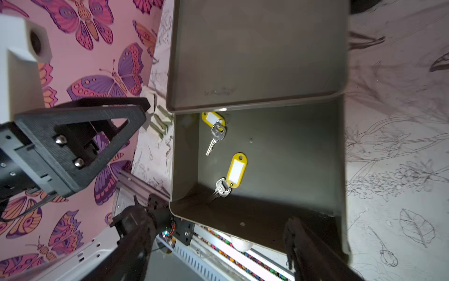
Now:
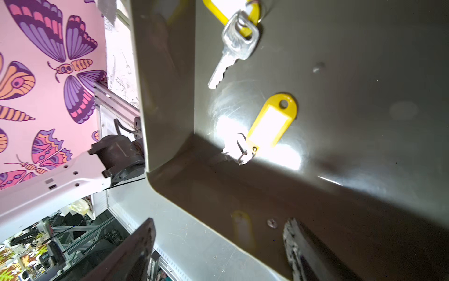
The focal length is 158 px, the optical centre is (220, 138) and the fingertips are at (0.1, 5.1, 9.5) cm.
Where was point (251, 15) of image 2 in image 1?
[222, 123]
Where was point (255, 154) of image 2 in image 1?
[232, 188]
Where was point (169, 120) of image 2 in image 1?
[185, 176]
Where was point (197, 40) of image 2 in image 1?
[200, 135]
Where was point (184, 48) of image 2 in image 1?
[194, 140]
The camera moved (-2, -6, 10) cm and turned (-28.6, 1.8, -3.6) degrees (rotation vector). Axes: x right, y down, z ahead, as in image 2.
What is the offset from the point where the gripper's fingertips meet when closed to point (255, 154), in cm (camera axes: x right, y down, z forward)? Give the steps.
In image 1: (232, 188)
Lens distortion: small, but non-square pixels can throw off triangulation
Estimated depth ≈ 13.1 cm
Right of the camera = (x − centre x) × depth / focal length = (255 − 220) × 13.1 / 158 = 2.9 cm
Down from the camera = (y − centre y) × depth / focal length = (154 − 138) × 13.1 / 158 = 1.3 cm
Offset = (right, down, depth) − fingertips = (2.9, 1.3, 13.1) − (0.1, 5.1, 9.5) = (2.8, -3.8, 3.6) cm
Between the fingers? no
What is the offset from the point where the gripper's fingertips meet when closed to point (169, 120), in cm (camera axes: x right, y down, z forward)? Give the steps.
In image 1: (185, 176)
Lens distortion: small, but non-square pixels can throw off triangulation
Estimated depth ≈ 12.7 cm
Right of the camera = (x − centre x) × depth / focal length = (169 − 220) × 12.7 / 158 = -4.1 cm
Down from the camera = (y − centre y) × depth / focal length = (120 − 138) × 12.7 / 158 = -1.4 cm
Offset = (right, down, depth) − fingertips = (-4.1, -1.4, 12.7) − (0.1, 5.1, 9.5) = (-4.2, -6.5, 3.2) cm
Between the fingers? no
